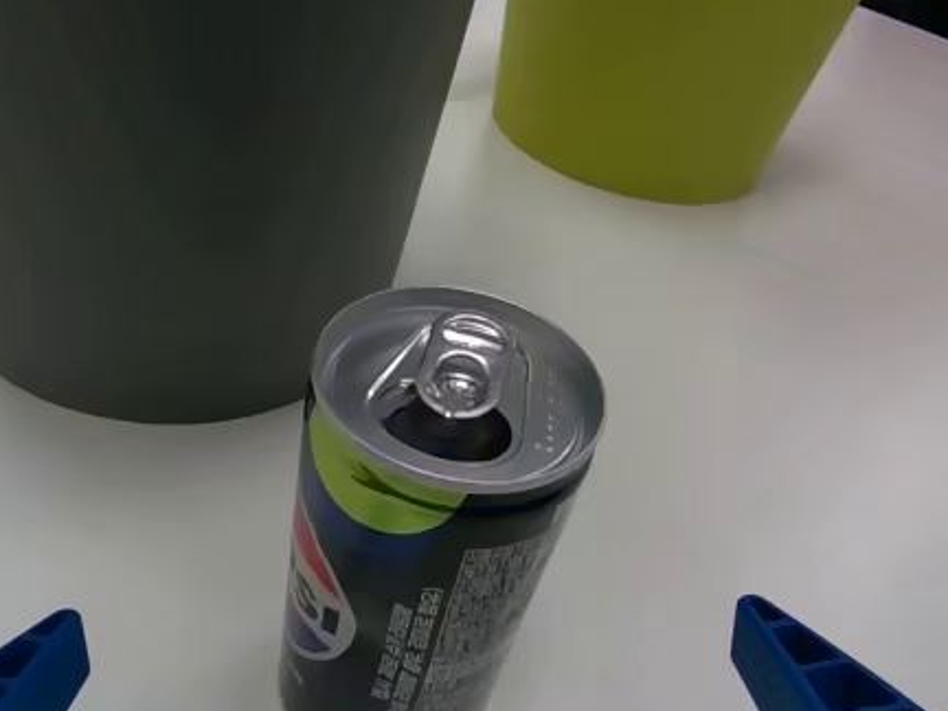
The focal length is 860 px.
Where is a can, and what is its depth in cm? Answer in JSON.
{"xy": [437, 472], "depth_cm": 13.6}
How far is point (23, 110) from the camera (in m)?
0.193
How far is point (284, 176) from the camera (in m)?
0.218
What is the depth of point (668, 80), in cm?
39.6
